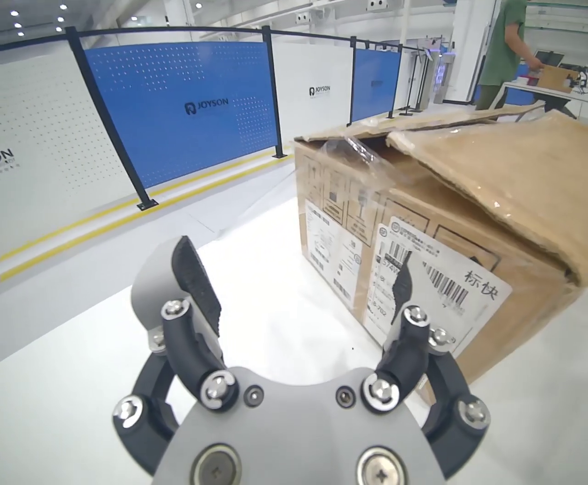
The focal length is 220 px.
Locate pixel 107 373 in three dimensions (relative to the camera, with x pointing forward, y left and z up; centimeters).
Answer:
(21.7, 20.0, -13.8)

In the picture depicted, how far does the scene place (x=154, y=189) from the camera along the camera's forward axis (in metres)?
1.753

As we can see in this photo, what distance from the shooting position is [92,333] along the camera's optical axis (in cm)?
25.1

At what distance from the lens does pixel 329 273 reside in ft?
0.856

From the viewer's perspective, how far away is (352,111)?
300.9 cm

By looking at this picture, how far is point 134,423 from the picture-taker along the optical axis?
6.0cm

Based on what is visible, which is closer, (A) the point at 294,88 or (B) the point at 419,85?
(A) the point at 294,88

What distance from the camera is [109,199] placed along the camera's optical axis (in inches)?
60.03

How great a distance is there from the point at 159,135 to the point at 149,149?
122 mm

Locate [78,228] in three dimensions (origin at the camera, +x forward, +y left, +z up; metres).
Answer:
(1.460, 1.541, 0.095)

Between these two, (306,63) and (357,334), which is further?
(306,63)

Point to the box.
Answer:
(453, 257)

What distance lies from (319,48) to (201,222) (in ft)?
7.391

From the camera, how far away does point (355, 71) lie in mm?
2728

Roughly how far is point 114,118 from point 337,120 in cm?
245.7

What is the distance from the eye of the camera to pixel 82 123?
1.244 m

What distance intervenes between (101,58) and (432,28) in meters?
5.534

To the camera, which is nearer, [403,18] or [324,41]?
[324,41]
